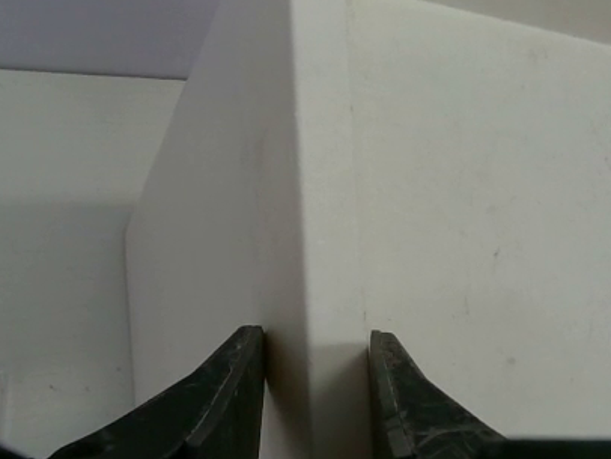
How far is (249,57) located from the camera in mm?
162

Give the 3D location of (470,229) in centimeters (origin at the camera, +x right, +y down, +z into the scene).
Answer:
(4.9, 0.0, 17.5)

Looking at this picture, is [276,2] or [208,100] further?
[208,100]

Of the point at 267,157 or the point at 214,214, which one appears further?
the point at 214,214

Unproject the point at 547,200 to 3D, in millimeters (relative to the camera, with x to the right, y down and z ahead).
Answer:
(79, -9, 191)

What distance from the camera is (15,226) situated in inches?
13.96

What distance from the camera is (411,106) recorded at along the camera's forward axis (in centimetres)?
18.1

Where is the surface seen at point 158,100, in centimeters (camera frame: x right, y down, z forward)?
(-10.0, -8.8, 41.9)

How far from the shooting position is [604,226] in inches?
7.79

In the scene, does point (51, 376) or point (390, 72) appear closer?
point (390, 72)

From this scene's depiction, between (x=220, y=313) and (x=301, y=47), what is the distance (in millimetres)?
83

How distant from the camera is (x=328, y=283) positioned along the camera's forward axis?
0.12 m

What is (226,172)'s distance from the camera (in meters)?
0.18

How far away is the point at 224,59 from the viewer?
0.602ft

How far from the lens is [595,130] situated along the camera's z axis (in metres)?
0.21

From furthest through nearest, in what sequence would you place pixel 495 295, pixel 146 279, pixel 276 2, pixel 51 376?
pixel 51 376 > pixel 146 279 > pixel 495 295 > pixel 276 2

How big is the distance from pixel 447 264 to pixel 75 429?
25.6cm

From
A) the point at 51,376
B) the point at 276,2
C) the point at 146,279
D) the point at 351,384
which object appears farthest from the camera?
the point at 51,376

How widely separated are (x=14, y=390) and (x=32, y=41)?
0.20m

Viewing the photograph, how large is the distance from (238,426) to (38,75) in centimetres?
35.9

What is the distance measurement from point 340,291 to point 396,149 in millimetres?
65

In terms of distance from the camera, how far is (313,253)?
4.92 inches

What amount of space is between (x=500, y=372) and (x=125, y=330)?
0.839 feet
